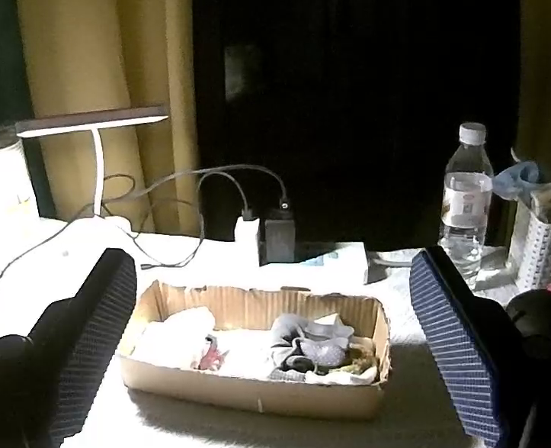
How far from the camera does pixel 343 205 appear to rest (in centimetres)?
100.6

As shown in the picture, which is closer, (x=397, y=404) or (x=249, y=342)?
(x=397, y=404)

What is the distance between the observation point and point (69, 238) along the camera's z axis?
602 mm

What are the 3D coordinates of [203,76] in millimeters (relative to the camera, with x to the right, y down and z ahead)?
(-133, -264, 812)

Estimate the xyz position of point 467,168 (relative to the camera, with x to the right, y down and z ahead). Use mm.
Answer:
(231, -60, 528)

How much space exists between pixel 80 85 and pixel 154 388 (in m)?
0.472

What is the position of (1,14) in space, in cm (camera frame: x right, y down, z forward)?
(-45.7, -32.1, 61.7)

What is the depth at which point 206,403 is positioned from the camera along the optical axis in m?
0.454

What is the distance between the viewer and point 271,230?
2.025 feet

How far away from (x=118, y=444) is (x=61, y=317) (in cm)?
38.0

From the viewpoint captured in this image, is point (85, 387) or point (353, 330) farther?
point (353, 330)

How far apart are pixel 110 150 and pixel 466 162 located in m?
0.546

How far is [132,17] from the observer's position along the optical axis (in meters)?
0.663

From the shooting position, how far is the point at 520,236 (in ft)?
1.926

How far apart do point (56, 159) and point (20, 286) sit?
0.250m

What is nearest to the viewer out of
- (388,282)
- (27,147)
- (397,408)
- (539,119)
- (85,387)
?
(85,387)

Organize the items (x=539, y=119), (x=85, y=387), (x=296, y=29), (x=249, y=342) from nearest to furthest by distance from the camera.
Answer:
(x=85, y=387) → (x=249, y=342) → (x=296, y=29) → (x=539, y=119)

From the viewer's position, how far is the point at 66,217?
2.603 feet

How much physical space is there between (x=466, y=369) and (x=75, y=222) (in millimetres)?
623

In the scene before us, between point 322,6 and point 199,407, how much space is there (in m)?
0.736

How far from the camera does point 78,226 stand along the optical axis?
0.621 m

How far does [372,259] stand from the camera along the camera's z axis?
678 millimetres

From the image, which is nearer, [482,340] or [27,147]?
[482,340]
